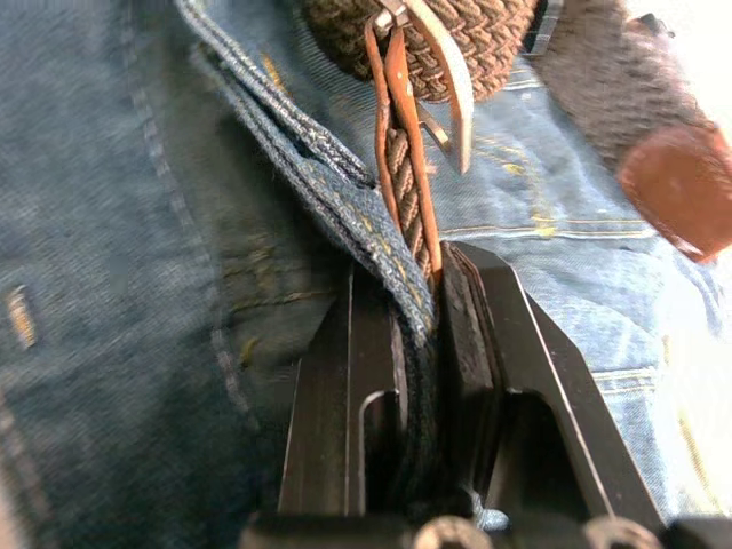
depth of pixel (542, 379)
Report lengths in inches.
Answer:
2.3 in
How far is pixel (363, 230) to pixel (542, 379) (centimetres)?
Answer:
3.4 cm
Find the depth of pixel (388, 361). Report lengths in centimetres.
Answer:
6.2 cm
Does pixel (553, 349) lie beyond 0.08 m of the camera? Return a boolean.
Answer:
false
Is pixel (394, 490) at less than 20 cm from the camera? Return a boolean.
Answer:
true
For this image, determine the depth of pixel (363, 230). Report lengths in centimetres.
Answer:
7.2 cm
